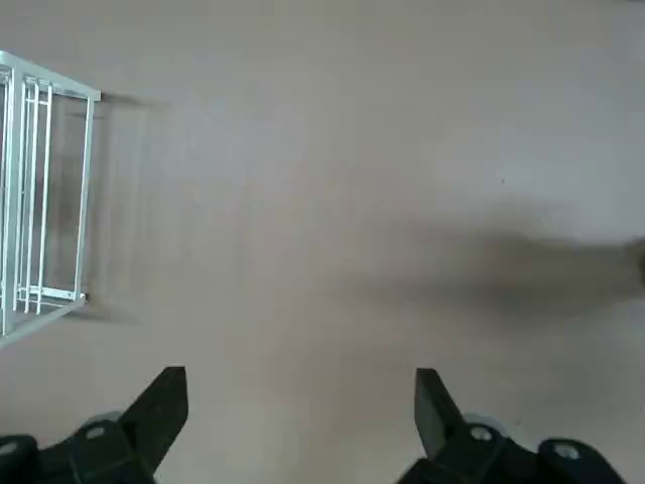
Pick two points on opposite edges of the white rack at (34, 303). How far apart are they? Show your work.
True size ≈ 31.8 cm
Edges: (50, 71), (50, 322)
Apparent size = 322 − 71 = 251 px
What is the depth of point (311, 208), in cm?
58.1
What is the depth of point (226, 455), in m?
0.64
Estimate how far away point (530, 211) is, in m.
0.58
